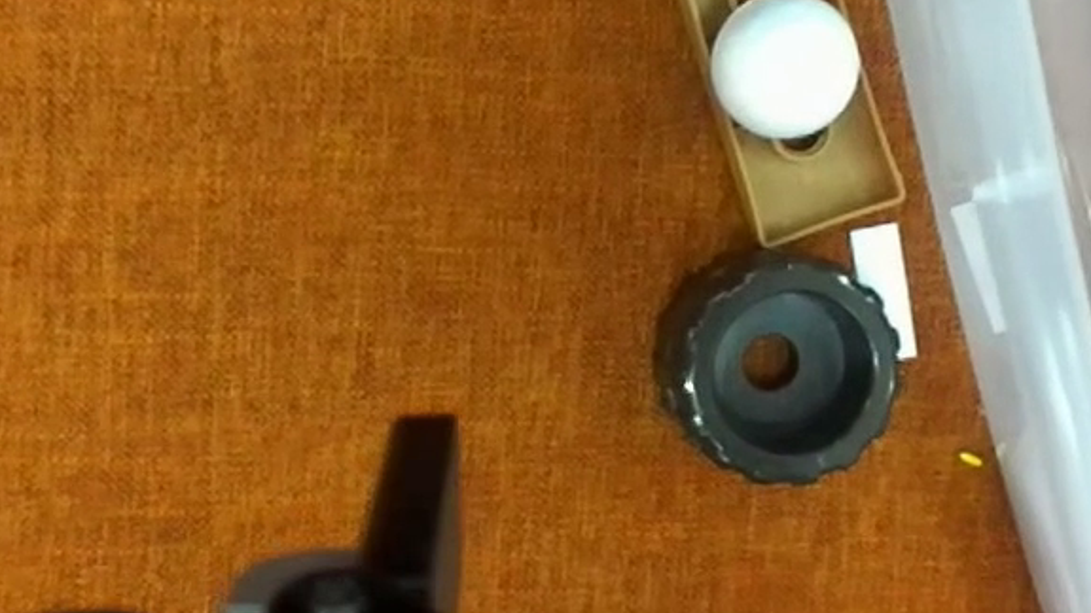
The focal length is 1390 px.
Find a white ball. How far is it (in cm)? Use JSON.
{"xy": [785, 44], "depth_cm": 33.8}
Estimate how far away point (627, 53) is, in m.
0.37
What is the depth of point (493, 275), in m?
0.37
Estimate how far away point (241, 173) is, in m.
0.36
